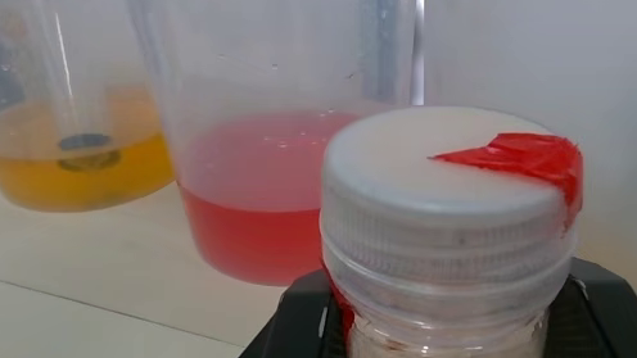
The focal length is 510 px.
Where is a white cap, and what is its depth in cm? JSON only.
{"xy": [434, 244], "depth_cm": 6.0}
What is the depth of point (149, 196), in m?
0.429
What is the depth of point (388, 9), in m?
0.266
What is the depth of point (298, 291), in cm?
7.4
